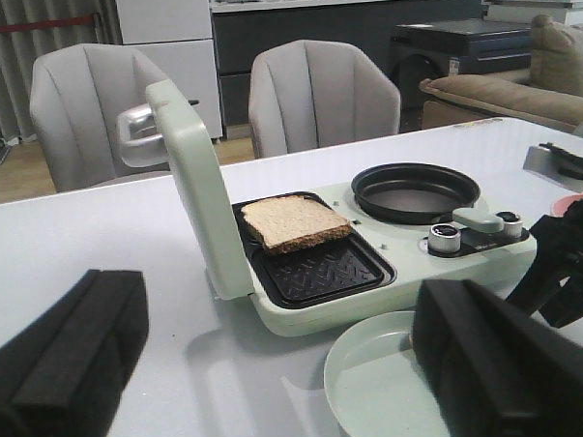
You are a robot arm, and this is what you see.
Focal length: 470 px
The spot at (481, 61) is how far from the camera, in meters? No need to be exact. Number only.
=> 2.03
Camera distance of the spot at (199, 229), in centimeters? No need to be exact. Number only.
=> 38
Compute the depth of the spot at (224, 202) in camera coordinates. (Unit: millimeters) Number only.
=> 369
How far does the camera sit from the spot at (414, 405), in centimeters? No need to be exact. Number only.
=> 41
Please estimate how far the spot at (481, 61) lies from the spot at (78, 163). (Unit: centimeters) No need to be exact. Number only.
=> 166
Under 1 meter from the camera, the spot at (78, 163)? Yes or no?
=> no
